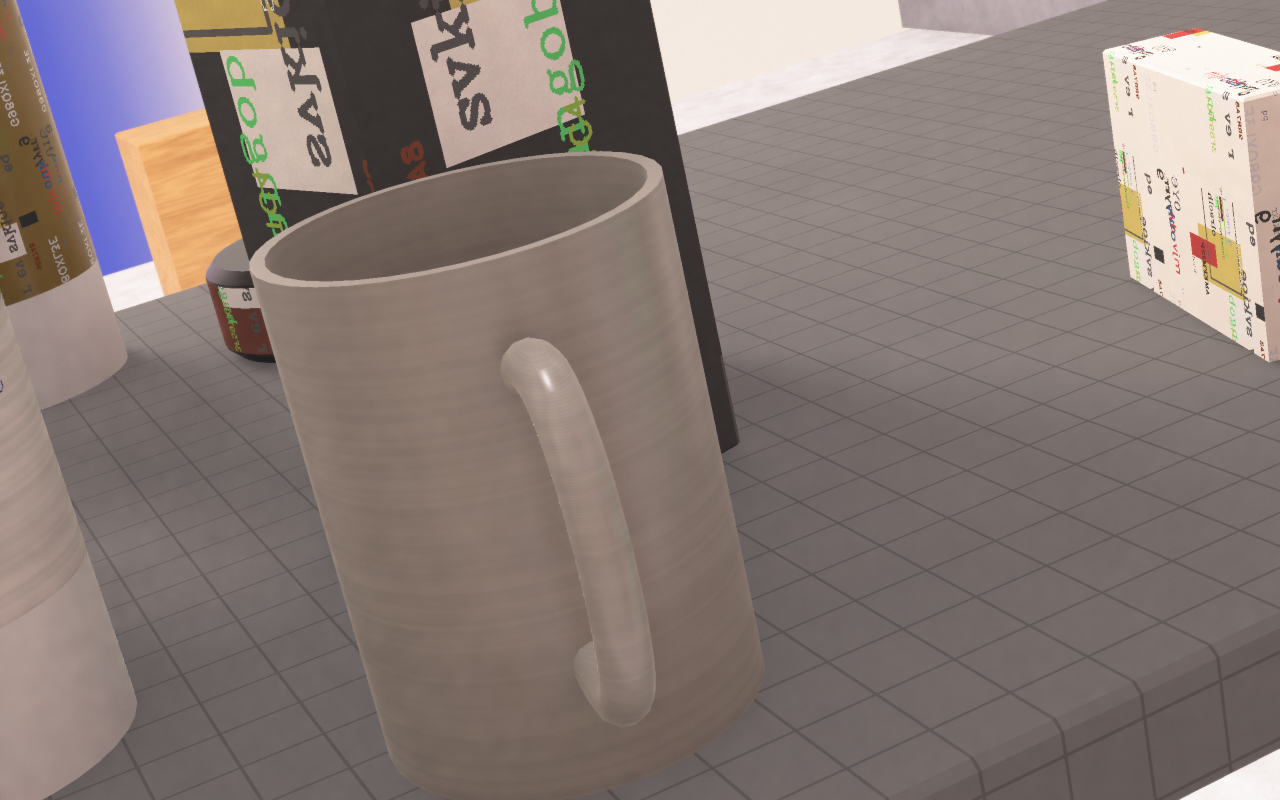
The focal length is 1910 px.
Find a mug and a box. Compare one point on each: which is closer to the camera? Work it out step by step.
Mug: at (480, 484), depth: about 34.6 cm
Box: at (1202, 177), depth: about 50.8 cm
Depths: 34.6 < 50.8
Answer: mug
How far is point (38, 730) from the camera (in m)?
0.410
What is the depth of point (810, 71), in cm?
549.1
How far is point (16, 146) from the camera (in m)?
0.675
